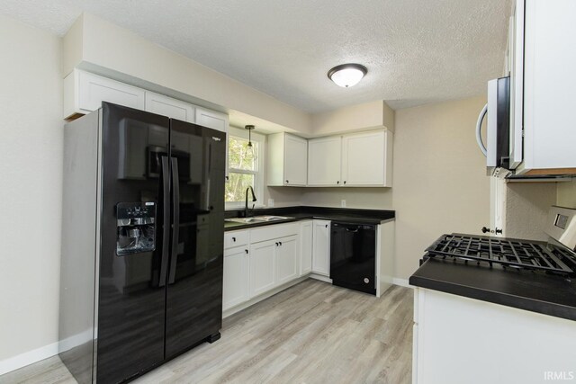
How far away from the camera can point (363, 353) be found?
2104 mm

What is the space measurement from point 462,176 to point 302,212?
7.81ft

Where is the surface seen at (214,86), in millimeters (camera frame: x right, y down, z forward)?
(-715, -1027, 2566)

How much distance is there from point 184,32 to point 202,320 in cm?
225

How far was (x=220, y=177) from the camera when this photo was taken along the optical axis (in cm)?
225

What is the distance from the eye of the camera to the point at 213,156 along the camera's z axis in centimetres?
218

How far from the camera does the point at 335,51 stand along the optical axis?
7.24ft

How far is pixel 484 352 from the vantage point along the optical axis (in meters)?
0.93

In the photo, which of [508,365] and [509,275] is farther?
[509,275]

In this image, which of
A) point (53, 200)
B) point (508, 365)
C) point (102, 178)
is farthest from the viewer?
point (53, 200)

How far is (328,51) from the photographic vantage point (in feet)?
7.24

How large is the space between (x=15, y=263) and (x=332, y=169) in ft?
11.3

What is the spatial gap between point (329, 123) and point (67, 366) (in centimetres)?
365

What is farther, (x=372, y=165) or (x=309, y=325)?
(x=372, y=165)

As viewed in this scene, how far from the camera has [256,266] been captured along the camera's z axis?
2.90 m

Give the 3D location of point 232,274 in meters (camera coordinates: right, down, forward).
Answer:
(-0.55, 0.82, 2.61)

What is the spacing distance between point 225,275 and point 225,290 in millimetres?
134

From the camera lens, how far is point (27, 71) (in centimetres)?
190

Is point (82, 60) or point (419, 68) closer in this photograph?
point (82, 60)

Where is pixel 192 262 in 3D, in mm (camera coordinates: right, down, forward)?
(-733, 537, 2012)

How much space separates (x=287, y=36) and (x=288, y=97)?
1264mm

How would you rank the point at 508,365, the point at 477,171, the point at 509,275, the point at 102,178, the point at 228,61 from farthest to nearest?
the point at 477,171 > the point at 228,61 > the point at 102,178 > the point at 509,275 > the point at 508,365

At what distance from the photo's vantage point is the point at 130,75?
1974 millimetres
